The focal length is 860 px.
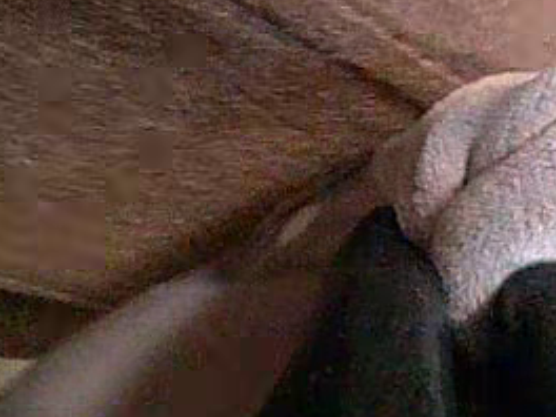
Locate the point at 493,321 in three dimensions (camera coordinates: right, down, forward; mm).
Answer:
(20, 11, 79)

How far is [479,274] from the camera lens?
8.0 centimetres

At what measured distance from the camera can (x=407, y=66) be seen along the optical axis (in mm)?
138

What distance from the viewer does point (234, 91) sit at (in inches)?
5.56

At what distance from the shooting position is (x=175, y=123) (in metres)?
0.150

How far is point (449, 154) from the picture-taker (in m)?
0.091

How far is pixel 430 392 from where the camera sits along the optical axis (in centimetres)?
6.6

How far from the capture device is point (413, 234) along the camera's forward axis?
0.088 m

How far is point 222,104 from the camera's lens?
0.144 metres

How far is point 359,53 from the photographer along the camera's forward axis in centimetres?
13.3

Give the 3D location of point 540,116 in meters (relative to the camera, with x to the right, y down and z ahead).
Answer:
(0.028, -0.010, 0.088)
